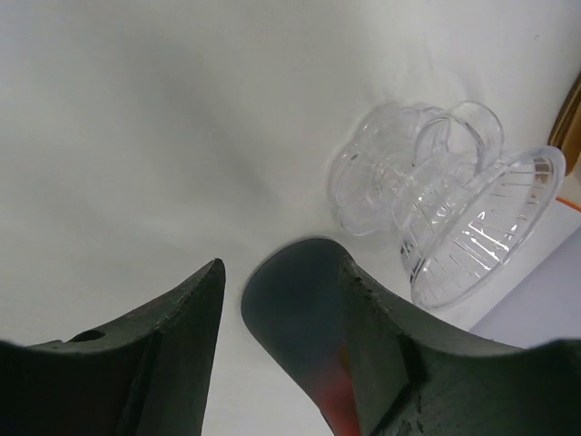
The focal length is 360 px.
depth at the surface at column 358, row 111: 7.9 in
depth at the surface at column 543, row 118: 12.4 in
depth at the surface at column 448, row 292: 8.5 in
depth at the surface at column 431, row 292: 8.3 in
